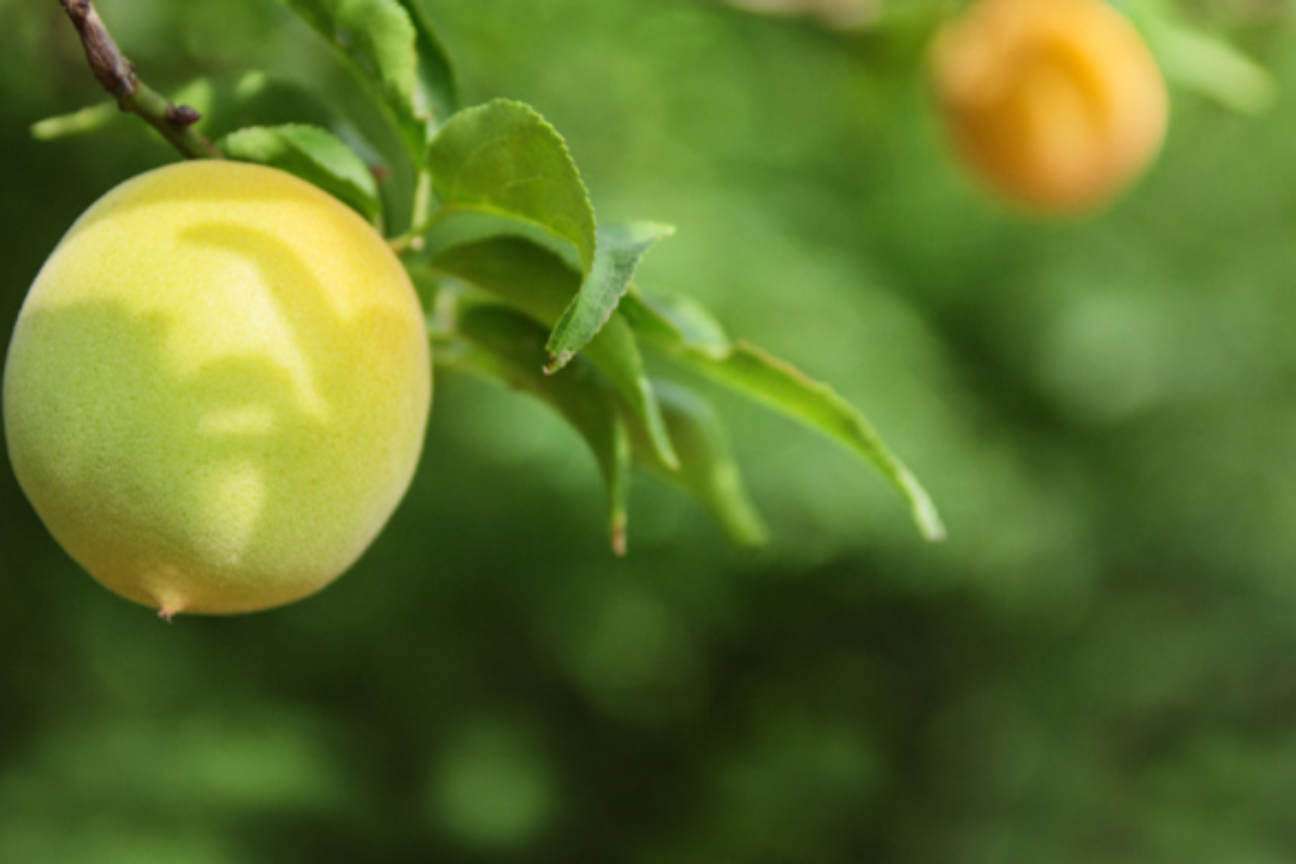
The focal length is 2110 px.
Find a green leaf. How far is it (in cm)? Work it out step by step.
Location: (779, 393)
Opposite edges: (630, 294), (946, 529)
Size in the image = sqrt((946 - 630)^2 + (529 - 294)^2) = 394 px
Actual size: about 3.9 cm
Depth = focal length * actual size / size in the image = 2110 * 3.9 / 394 = 20.9 cm
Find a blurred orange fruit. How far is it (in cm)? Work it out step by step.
Location: (1049, 95)
Opposite edges: (972, 3), (1126, 185)
Size in the image = sqrt((1126 - 972)^2 + (185 - 3)^2) = 238 px
Actual size: about 5.2 cm
Depth = focal length * actual size / size in the image = 2110 * 5.2 / 238 = 46.1 cm
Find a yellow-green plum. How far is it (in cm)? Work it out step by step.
Location: (216, 387)
Opposite edges: (180, 610), (251, 167)
Size in the image = sqrt((251 - 180)^2 + (610 - 167)^2) = 449 px
Actual size: about 4.0 cm
Depth = focal length * actual size / size in the image = 2110 * 4.0 / 449 = 18.8 cm
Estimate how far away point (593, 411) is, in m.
0.218
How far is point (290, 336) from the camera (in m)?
0.186
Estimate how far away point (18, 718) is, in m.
0.654
